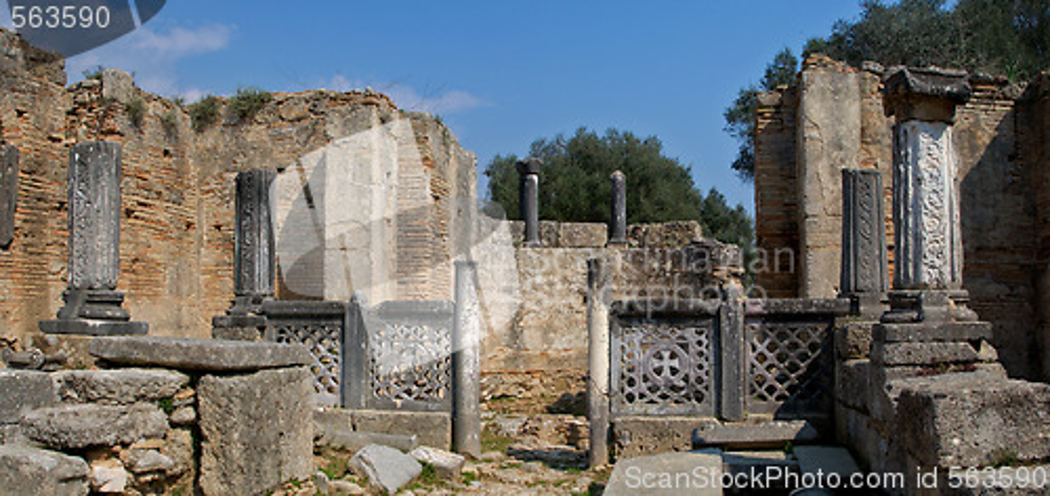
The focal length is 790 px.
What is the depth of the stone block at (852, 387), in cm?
598.4
